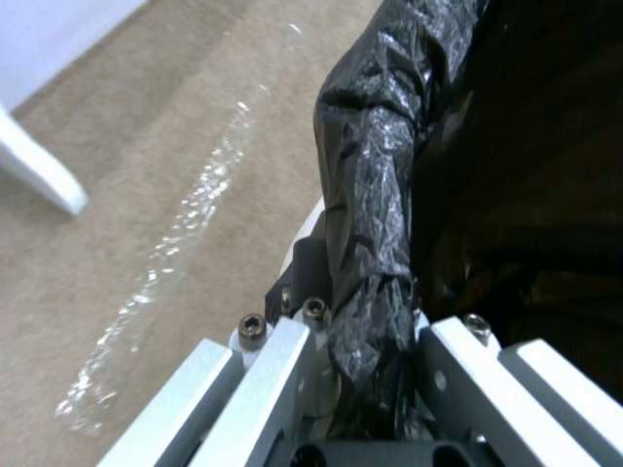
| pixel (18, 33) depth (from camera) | 15.7 inches. |
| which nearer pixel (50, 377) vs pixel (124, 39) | Pixel (50, 377). |
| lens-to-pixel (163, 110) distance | 21.0 inches. |
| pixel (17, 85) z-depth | 16.6 inches. |
